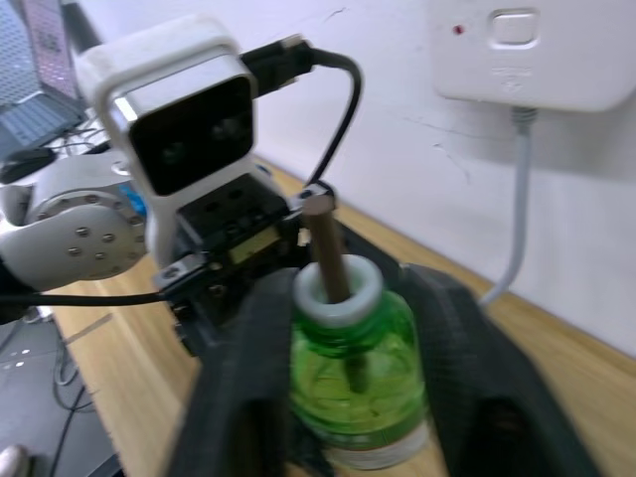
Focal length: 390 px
Does pixel (x=44, y=192) or pixel (x=355, y=20) sit farther from the camera?

pixel (x=355, y=20)

Please identify which of pixel (x=204, y=209) and pixel (x=52, y=203) is nearest the camera.

pixel (x=204, y=209)

Can you tell how far pixel (x=536, y=80) is from the camera? A rough figure will do.

19 centimetres

how far away is pixel (x=204, y=209) from pixel (x=52, y=203)
A rough figure will do.

9 centimetres

Estimate the camera's range to pixel (x=40, y=233). A rough figure will do.

18 centimetres

